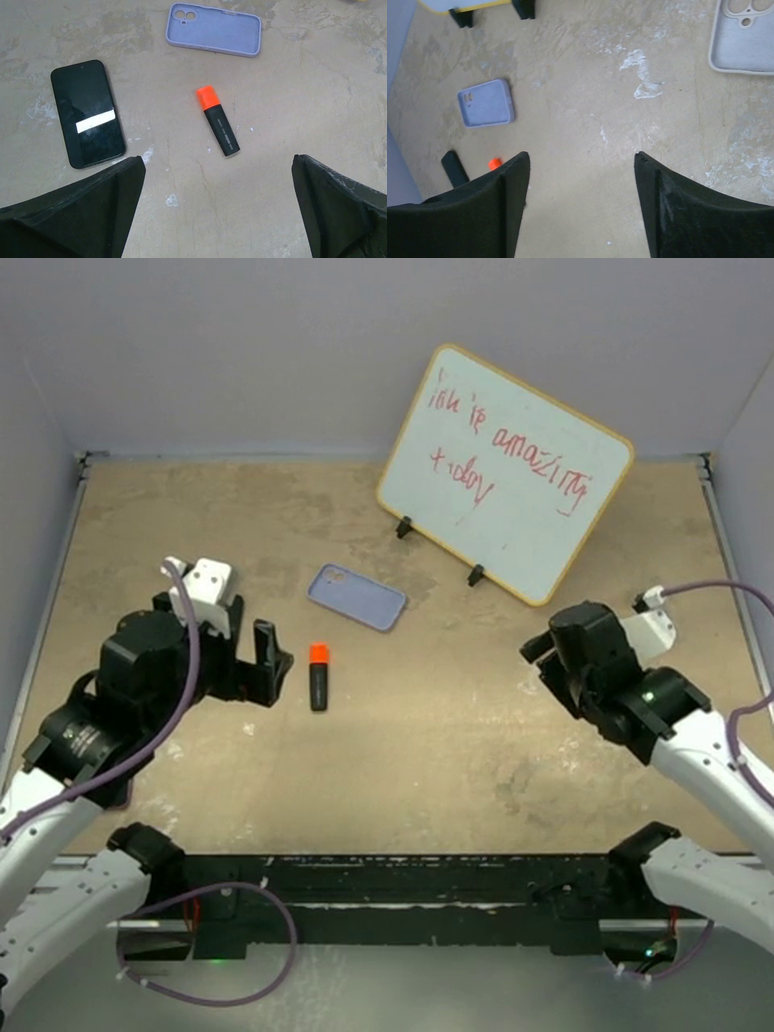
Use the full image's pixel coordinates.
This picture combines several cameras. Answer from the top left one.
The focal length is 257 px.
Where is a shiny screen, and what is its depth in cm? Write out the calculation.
Pixel: (88, 114)
Edge pixels: (60, 120), (115, 107)
Apparent size = sqrt((115 - 60)^2 + (120 - 107)^2) = 57 px
Physical size: about 7.3 cm
Depth = focal length * physical size / apparent size = 257 * 7.3 / 57 = 32.9 cm
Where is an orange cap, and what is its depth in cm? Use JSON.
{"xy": [209, 98], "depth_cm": 37.1}
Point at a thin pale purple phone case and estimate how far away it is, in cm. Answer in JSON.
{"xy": [214, 29], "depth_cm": 41.9}
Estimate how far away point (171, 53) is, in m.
0.399
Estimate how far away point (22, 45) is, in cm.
36.6
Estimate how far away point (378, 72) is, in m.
0.453
